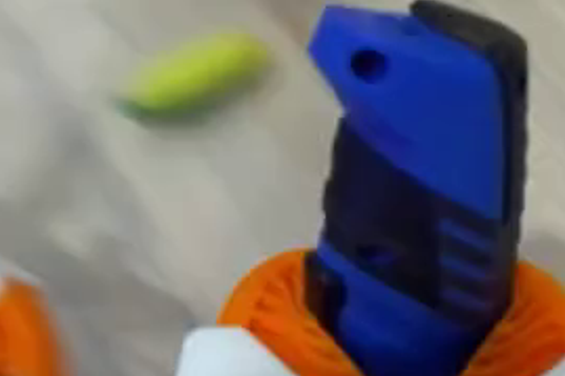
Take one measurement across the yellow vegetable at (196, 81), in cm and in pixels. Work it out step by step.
Real span ≈ 3.5 cm
Edge pixels: (185, 47), (204, 102)
Span in the image = sqrt((204 - 185)^2 + (102 - 47)^2) = 58 px
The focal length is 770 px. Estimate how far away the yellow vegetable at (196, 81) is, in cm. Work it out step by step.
Distance = focal length * real span / span in the image = 770 * 3.5 / 58 = 46.5 cm
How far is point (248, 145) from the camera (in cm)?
47.9
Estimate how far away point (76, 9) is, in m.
0.513
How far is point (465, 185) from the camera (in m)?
0.141
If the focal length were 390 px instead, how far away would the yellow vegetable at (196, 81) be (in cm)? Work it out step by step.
Distance = focal length * real span / span in the image = 390 * 3.5 / 58 = 23.5 cm
